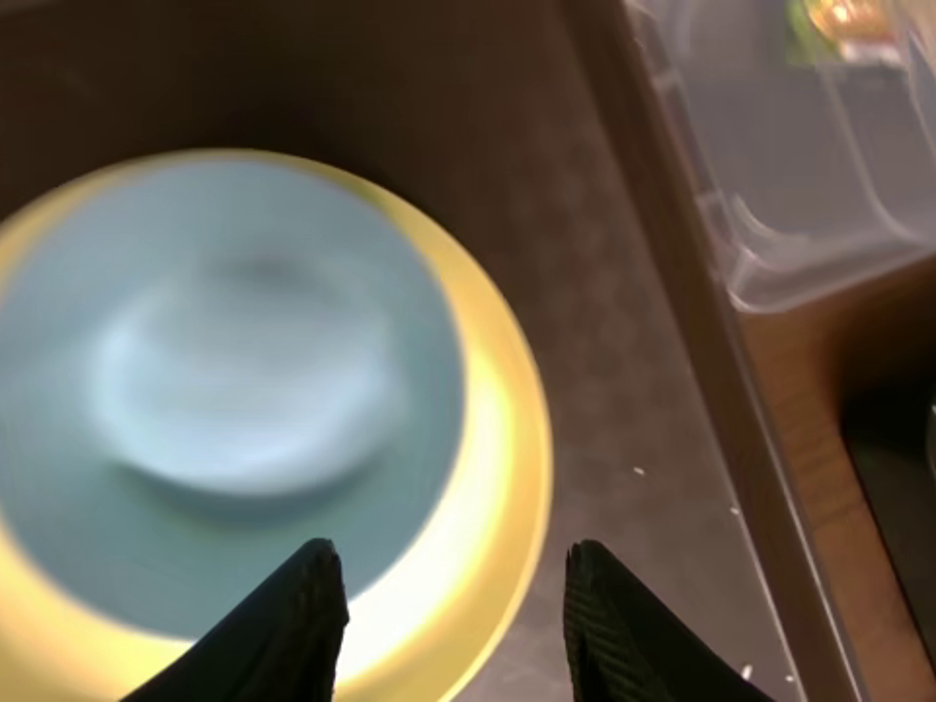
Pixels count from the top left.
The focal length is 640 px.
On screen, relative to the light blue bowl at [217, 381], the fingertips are lower.
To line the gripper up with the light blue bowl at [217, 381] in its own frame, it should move 7.1 cm left and 2.3 cm down.
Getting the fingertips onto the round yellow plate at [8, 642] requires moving 12.7 cm left, 8.5 cm down and 5.6 cm forward.
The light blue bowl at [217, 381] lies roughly 12.7 cm from the fingertips.
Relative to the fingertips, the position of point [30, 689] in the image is lower.
